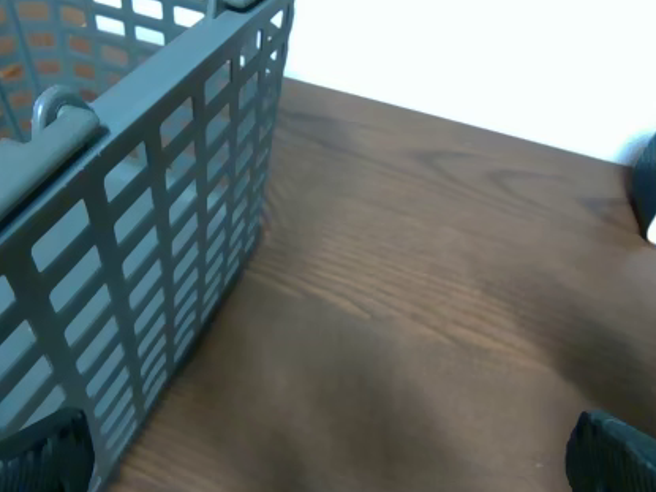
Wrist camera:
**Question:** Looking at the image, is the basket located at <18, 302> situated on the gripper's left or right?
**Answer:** left

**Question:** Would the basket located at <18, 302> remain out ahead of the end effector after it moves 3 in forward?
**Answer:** no

